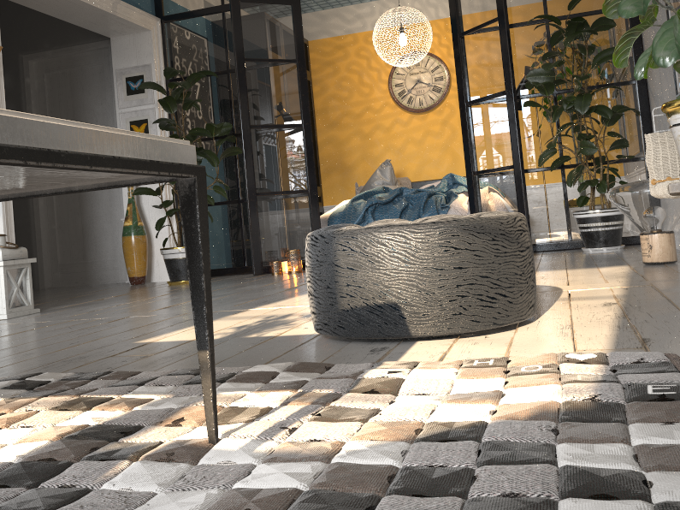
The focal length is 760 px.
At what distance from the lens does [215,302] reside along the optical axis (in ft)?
13.4

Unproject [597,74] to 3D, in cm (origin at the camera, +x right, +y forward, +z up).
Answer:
(196, 570, 137)

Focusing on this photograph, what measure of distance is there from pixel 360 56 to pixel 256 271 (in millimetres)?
3876

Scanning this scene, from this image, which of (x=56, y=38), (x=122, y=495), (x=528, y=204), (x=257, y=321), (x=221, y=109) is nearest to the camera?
(x=122, y=495)

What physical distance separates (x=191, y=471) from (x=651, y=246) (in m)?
3.31

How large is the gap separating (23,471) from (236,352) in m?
1.13

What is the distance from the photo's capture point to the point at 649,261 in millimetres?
3900

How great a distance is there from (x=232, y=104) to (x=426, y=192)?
188cm

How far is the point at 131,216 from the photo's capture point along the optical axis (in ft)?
21.1

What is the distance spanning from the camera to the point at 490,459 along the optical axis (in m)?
1.05

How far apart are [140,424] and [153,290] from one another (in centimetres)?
425

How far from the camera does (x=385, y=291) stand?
84.7 inches

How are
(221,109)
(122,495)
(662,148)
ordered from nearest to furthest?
(122,495) < (662,148) < (221,109)

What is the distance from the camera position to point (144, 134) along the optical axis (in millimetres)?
1078

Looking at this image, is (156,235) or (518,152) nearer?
(518,152)

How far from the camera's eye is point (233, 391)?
1628mm

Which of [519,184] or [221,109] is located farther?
[221,109]

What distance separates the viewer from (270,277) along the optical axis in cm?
581

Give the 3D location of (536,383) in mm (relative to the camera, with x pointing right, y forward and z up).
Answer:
(365, 1440, -237)

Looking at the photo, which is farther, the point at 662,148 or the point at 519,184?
the point at 519,184

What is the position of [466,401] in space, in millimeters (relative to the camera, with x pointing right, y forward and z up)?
(222, 1361, -256)

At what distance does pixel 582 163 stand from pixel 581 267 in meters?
1.41

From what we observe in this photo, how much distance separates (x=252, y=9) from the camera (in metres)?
6.10
